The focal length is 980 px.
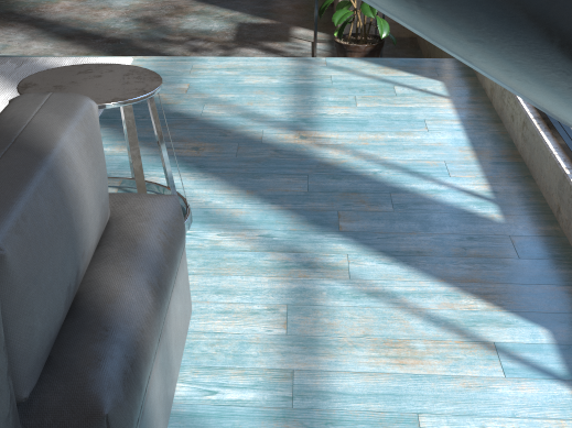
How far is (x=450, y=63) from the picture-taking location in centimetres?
496

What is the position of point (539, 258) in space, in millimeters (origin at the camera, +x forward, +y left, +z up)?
(3006, -756, -132)

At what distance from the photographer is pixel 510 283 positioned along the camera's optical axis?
2.86 m

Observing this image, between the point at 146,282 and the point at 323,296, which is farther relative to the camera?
the point at 323,296

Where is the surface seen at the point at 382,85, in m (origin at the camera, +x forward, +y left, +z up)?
(4.61, -0.45, 0.60)

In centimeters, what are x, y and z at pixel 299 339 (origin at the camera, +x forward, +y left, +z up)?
(255, -3, -33)

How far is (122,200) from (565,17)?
2.19 meters

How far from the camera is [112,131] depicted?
3988 millimetres

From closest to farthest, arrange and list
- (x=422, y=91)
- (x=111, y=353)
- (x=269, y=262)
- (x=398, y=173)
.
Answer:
(x=111, y=353), (x=269, y=262), (x=398, y=173), (x=422, y=91)

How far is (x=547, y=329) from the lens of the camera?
2627 mm

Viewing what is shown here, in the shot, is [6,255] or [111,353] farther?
[111,353]

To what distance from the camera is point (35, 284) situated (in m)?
1.63

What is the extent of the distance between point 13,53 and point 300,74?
2.89 m

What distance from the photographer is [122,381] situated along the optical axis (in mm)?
1759

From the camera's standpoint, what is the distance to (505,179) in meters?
3.56

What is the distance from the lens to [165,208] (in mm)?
2406

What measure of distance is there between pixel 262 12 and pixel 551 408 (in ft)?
20.0

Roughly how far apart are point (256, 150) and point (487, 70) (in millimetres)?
3530

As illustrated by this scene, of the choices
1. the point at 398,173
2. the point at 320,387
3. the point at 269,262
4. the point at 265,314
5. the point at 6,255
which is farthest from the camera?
the point at 398,173

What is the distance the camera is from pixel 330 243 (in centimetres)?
307

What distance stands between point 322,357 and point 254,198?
101cm

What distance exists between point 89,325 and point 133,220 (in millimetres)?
474
